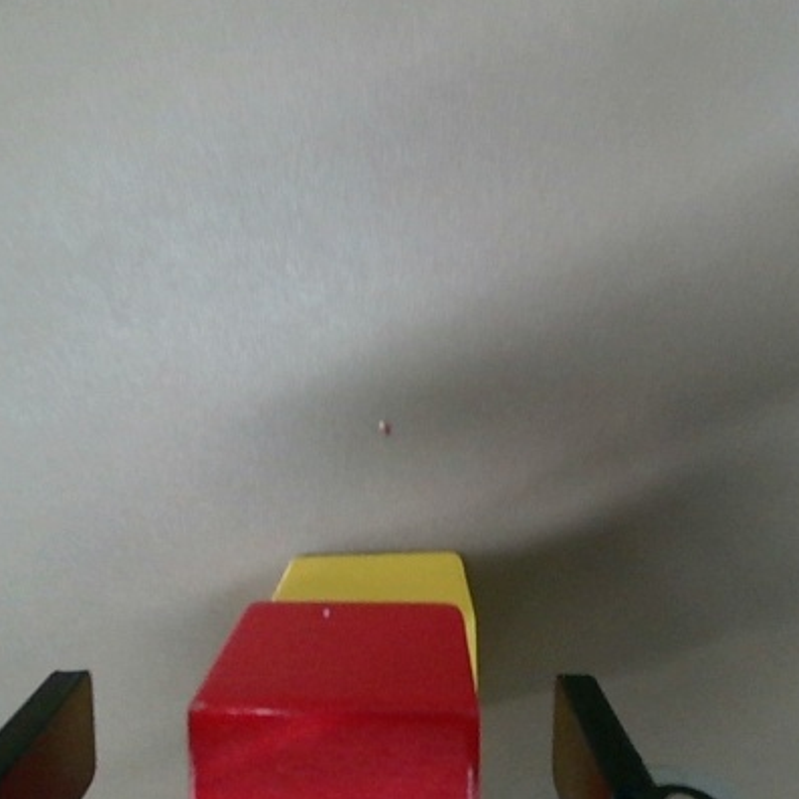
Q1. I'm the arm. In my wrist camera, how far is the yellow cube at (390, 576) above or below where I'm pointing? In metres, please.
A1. up by 0.007 m

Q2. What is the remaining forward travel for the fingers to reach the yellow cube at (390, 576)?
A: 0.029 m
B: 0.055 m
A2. B

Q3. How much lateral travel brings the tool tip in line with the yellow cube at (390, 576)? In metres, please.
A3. right by 0.014 m

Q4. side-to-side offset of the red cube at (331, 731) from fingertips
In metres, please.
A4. right by 0.003 m

